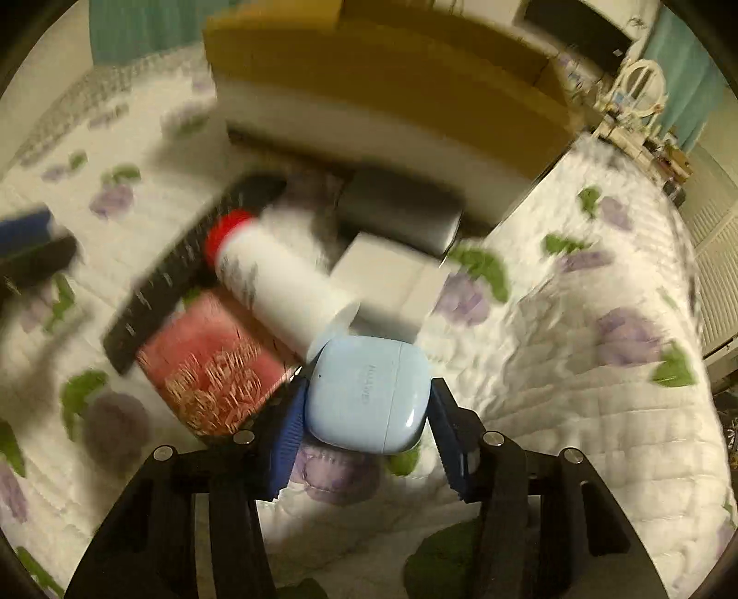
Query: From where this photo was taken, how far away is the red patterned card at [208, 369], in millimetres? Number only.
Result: 113
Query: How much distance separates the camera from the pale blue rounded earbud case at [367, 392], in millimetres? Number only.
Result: 99
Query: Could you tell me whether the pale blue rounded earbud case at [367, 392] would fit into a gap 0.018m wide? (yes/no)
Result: no
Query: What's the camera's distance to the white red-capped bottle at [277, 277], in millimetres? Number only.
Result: 109
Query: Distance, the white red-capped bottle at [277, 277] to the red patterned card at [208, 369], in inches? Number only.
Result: 2.2
